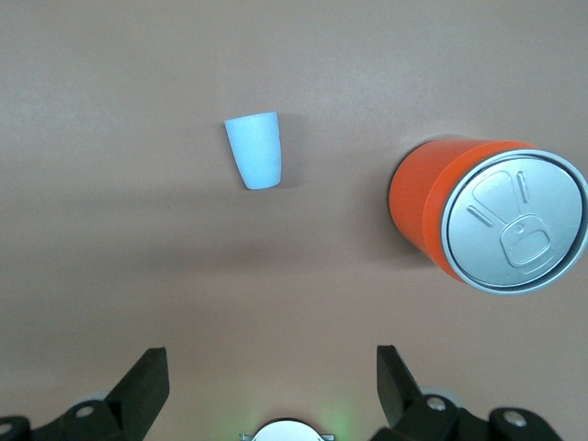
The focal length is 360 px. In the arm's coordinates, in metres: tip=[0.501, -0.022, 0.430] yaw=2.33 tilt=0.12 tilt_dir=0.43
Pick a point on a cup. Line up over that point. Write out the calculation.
Cup: pixel (254, 133)
Going straight down, the gripper lands at: (296, 198)
Offset right in the picture ≈ -0.056 m
Offset up in the picture ≈ 0.104 m
Picture right, in the arm's axes = (cos(yaw), sin(yaw)) = (cos(2.33), sin(2.33)) = (-0.688, 0.725)
Picture up, in the arm's axes = (-sin(yaw), cos(yaw)) = (-0.725, -0.688)
Move = offset right × picture right + offset up × picture up = -0.056 × (-0.688, 0.725) + 0.104 × (-0.725, -0.688) = (-0.037, -0.112) m
Target = tip + move = (0.501, -0.022) + (-0.037, -0.112) = (0.464, -0.134) m
Length of the move = √((-0.037)² + (-0.112)²) = 0.118 m
Lined up already (within 0.02 m)? 0.118 ≥ 0.02, so no
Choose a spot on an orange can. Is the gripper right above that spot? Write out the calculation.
Orange can: pixel (492, 209)
Going straight down, the gripper lands at: (296, 198)
Offset right in the picture ≈ 0.215 m
Offset up in the picture ≈ 0.020 m (measured parallel to the ground, though from here the point appears below the landing spot)
Picture right, in the arm's axes = (cos(yaw), sin(yaw)) = (cos(2.33), sin(2.33)) = (-0.688, 0.725)
Picture up, in the arm's axes = (-sin(yaw), cos(yaw)) = (-0.725, -0.688)
Move = offset right × picture right + offset up × picture up = 0.215 × (-0.688, 0.725) + 0.020 × (-0.725, -0.688) = (-0.162, 0.142) m
Target = tip + move = (0.501, -0.022) + (-0.162, 0.142) = (0.339, 0.120) m
Length of the move = √((-0.162)² + 0.142²) = 0.215 m
Lined up (within 0.02 m)? 0.215 ≥ 0.02, so no
